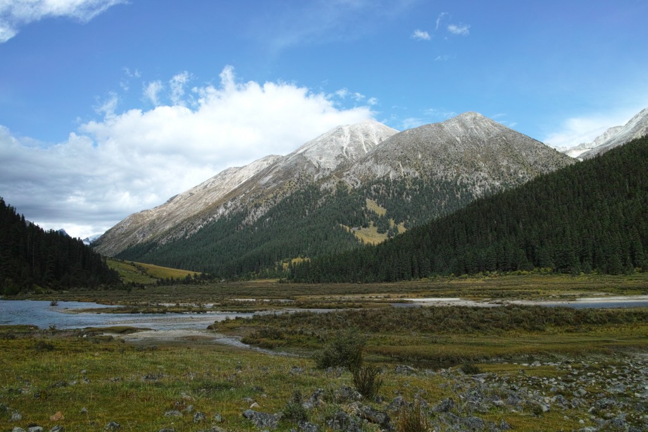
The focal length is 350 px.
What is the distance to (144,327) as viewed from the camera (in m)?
50.1

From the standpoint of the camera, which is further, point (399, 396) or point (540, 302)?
point (540, 302)

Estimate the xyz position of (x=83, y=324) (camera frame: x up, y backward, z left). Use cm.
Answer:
(-1600, -5234, 3560)

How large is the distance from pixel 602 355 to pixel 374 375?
68.8 ft

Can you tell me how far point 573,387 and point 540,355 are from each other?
9.20 metres

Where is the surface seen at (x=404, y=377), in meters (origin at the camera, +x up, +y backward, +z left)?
(-9.07, -19.81, -4.52)

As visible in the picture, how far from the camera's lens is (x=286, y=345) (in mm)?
35094

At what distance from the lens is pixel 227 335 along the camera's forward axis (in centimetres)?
4266

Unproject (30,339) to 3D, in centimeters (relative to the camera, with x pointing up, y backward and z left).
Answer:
(-1043, -2992, 2485)

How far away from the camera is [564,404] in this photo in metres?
15.5

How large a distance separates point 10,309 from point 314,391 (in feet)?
281

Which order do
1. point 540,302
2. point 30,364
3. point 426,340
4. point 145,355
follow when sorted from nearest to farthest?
point 30,364
point 145,355
point 426,340
point 540,302

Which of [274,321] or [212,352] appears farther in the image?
[274,321]

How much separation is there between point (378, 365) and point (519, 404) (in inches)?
411

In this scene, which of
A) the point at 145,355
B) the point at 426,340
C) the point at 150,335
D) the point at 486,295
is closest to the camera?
the point at 145,355

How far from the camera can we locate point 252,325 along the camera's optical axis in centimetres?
4884

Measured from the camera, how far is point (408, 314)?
47.5 metres

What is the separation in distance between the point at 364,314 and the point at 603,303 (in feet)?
127

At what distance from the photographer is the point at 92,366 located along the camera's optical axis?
1928 centimetres

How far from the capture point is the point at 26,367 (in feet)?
57.3

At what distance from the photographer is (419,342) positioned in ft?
110

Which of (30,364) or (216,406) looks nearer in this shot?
(216,406)

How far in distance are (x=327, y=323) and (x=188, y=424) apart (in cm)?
3598
